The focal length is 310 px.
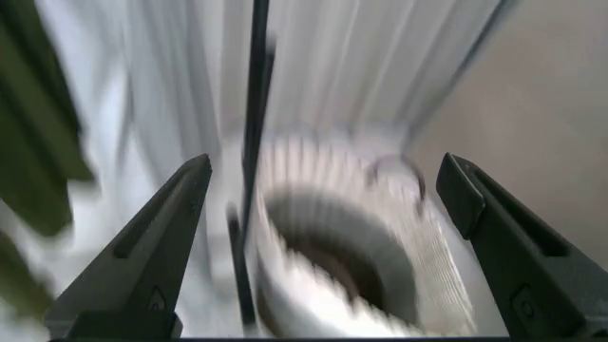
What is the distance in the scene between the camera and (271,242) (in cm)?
57.5

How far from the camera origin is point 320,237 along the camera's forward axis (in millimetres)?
941
